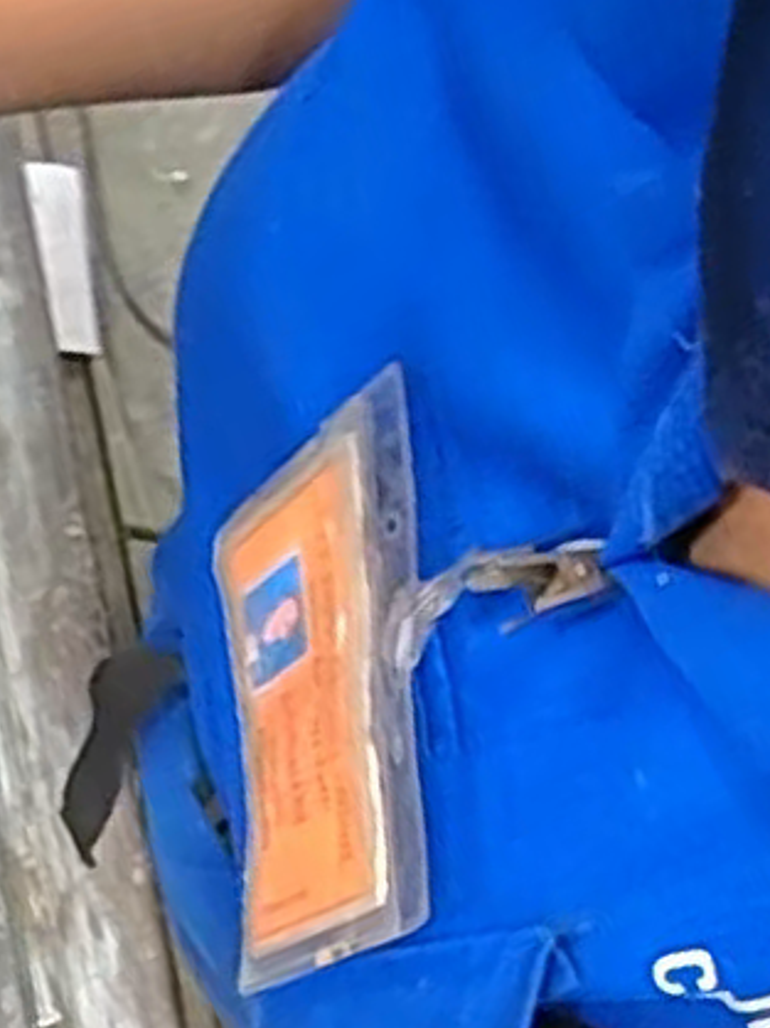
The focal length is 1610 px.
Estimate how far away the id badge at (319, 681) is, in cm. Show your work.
Endpoints: (311, 438), (335, 964)
Real span ~ 10.0 cm
Apparent span = sqrt((335 - 311)**2 + (964 - 438)**2) = 527 px
Distance = focal length * real span / apparent span = 1610 * 10.0 / 527 = 30.6 cm
